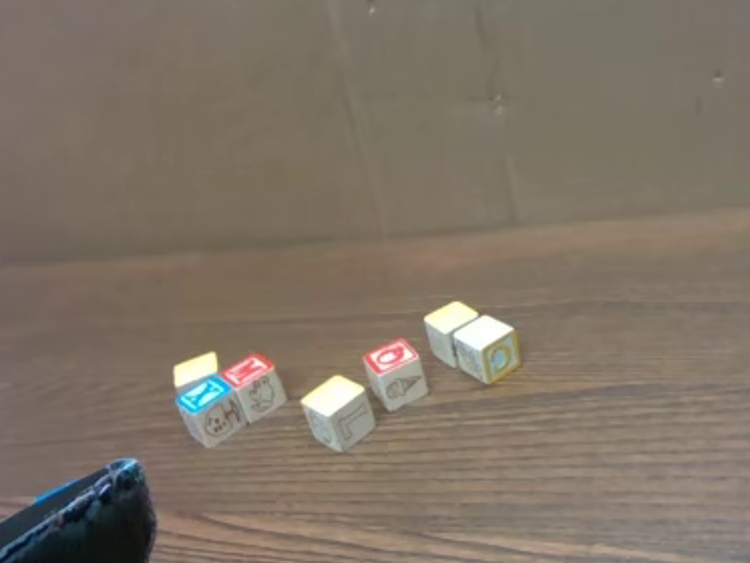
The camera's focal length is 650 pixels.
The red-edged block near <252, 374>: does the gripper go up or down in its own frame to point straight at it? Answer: down
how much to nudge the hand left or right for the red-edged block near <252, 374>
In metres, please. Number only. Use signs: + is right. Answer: -0.145
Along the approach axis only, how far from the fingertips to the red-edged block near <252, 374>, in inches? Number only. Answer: 11.7
